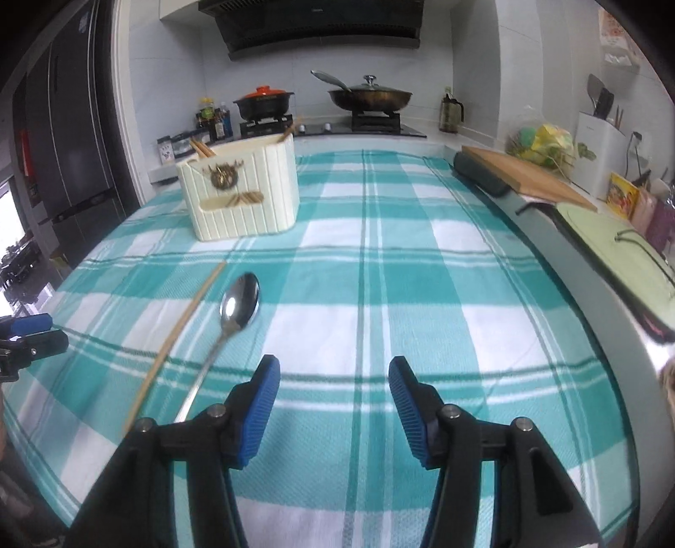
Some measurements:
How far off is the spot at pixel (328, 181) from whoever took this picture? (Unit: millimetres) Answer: 500 mm.
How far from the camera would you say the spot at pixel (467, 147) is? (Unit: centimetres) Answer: 49.6 cm.
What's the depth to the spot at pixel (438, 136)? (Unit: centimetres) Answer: 76.4 cm.
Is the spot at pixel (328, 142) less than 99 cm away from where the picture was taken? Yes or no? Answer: Yes.
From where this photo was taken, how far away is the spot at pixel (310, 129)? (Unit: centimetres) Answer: 77.4 cm.
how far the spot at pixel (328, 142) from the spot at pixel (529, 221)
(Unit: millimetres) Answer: 576 mm.
